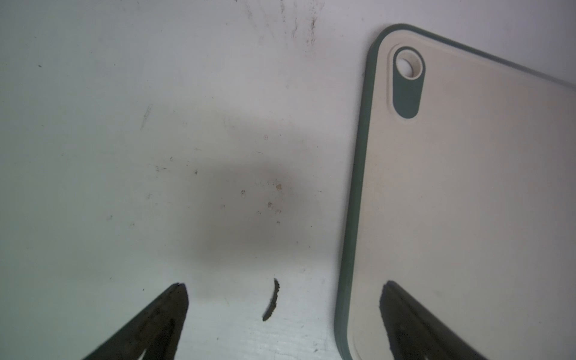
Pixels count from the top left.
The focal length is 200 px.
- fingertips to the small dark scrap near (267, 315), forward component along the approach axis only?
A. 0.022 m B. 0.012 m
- A
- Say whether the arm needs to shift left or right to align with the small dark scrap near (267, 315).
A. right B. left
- B
